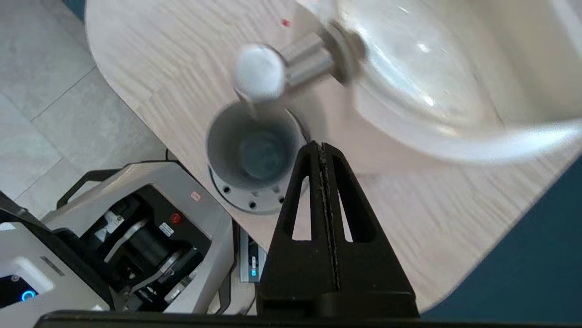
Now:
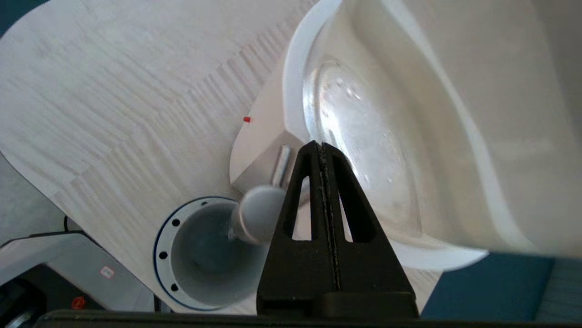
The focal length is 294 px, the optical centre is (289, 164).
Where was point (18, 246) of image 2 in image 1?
[132, 169]
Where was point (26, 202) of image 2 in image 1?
[139, 137]
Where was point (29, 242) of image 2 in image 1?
[140, 166]
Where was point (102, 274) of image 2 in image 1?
[192, 197]
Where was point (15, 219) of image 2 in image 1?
[132, 150]
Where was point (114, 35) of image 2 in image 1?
out of view
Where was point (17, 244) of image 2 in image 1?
[132, 167]
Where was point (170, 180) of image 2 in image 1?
[228, 100]
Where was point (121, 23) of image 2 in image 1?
out of view
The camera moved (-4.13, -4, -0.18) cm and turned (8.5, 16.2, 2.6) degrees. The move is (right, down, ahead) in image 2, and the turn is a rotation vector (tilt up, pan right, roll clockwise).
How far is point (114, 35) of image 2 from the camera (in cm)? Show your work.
In image 1: out of view, so can't triangulate
Depth ≈ 35.3 cm
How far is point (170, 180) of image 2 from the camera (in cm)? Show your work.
In image 1: (228, 100)
Lens distortion: small
Without the rotation = (228, 100) rotated by (-8.5, -16.2, -2.6) degrees = (133, 145)
Parallax in x = 133 - 170 = -37 px
Pixels from centre = 133 - 289 = -156 px
Depth = (focal length × move right - pixels from centre × move ahead) / parallax = (294 × (-4.13) - (-156) × (-0.18)) / (-37) = (-1214.22 - 28.08) / (-37) = -1242.3 / (-37) = 33.6 cm
